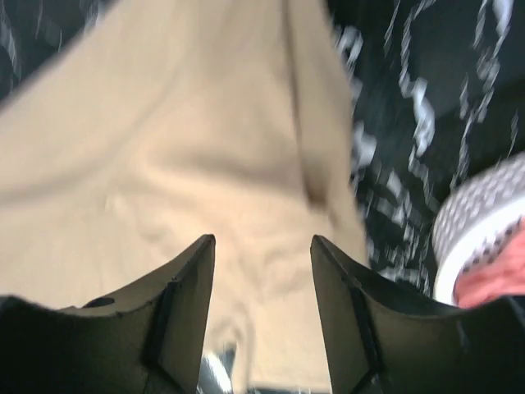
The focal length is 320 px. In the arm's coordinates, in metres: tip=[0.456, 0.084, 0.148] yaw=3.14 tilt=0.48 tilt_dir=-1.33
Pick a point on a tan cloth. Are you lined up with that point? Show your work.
Tan cloth: pixel (194, 119)
Going straight down, the gripper lands at: (284, 160)
Error right in the image ≈ -0.076 m
Error up in the image ≈ 0.034 m
Image right, in the arm's axes = (cos(yaw), sin(yaw)) = (cos(3.14), sin(3.14)) = (-1.000, 0.002)
Image up, in the arm's axes = (-sin(yaw), cos(yaw)) = (-0.002, -1.000)
Move = error right × image right + error up × image up = -0.076 × (-1.000, 0.002) + 0.034 × (-0.002, -1.000) = (0.076, -0.034) m
Target = tip + move = (0.456, 0.084) + (0.076, -0.034) = (0.532, 0.050) m
Distance to move = √(0.076² + (-0.034)²) = 0.083 m
Lined up (within 0.02 m)? 0.083 ≥ 0.02, so no
